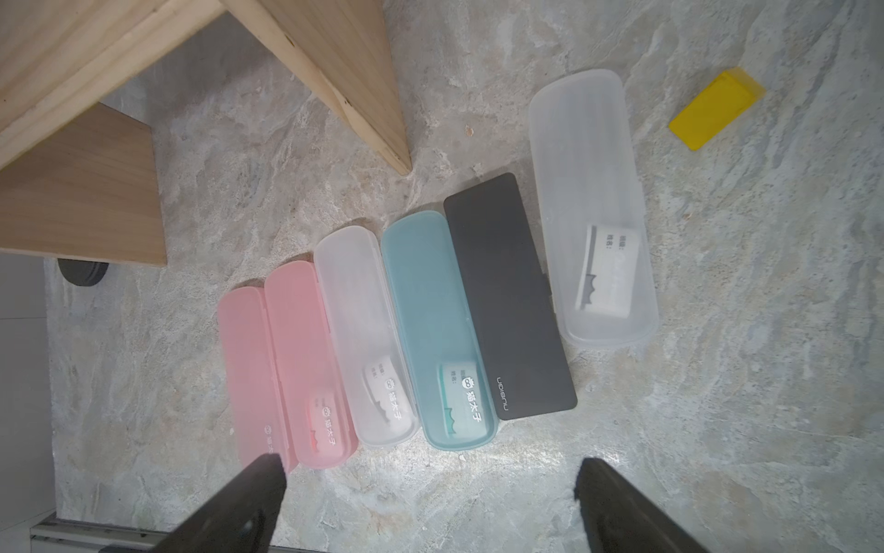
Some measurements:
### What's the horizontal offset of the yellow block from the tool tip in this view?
Probably 21.7 centimeters to the right.

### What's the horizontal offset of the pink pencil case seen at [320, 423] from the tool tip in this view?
Probably 12.7 centimeters to the left.

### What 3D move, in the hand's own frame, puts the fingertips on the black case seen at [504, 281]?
Move the gripper 6.6 centimeters to the right, 2.7 centimeters down and 19.0 centimeters forward.

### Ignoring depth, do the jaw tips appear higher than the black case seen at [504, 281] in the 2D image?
No.

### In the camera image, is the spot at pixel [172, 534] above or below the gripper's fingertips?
The spot at pixel [172, 534] appears below the gripper's fingertips in the camera image.

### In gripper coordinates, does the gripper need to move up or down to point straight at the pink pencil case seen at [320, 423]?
The gripper should go down.

